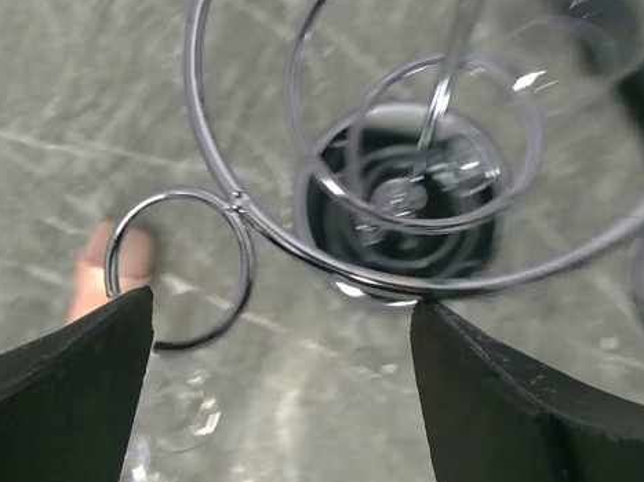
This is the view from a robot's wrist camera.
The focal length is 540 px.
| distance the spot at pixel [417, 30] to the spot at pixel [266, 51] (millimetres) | 111 |
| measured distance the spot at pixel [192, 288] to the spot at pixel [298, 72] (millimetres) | 177 |
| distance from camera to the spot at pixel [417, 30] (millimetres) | 389 |
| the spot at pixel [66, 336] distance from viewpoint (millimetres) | 106 |
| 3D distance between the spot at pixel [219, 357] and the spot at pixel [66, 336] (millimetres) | 286 |
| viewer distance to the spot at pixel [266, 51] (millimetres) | 402 |
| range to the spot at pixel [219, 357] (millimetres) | 384 |
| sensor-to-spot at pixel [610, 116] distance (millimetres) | 367 |
